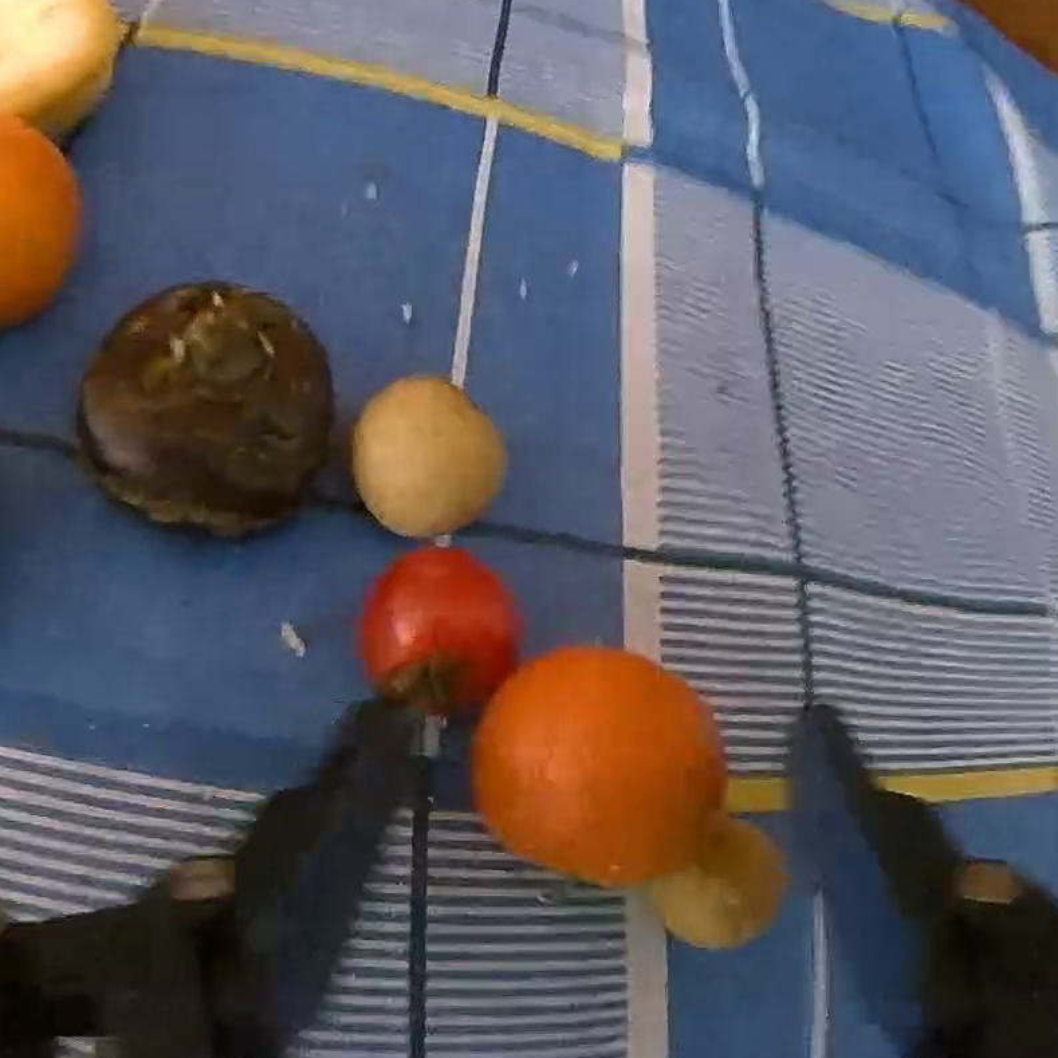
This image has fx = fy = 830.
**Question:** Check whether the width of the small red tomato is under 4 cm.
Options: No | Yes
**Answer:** Yes

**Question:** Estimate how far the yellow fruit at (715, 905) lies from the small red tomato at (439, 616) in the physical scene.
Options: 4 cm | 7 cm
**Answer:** 7 cm

